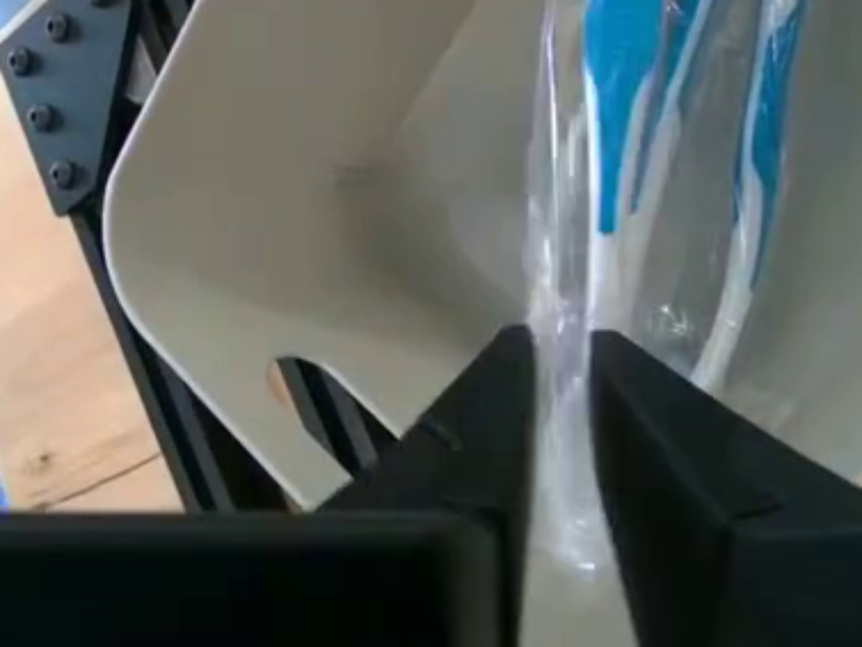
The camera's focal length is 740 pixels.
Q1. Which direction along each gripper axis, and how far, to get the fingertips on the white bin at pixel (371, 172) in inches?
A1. 1.6 to the left, 0.3 up and 3.4 forward

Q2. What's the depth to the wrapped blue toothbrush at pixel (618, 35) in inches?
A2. 5.4

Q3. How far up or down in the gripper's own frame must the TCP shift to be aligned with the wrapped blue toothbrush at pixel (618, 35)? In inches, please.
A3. 1.8 up

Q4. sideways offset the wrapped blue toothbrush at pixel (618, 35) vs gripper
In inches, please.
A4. 0.5 to the right

